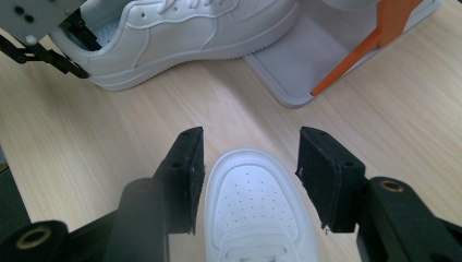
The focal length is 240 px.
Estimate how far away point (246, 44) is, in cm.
29.4
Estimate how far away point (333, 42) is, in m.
0.308
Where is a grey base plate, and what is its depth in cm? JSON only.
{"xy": [294, 63], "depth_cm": 30.3}
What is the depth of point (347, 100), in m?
0.289
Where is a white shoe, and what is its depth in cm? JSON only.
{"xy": [257, 226], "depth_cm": 19.5}
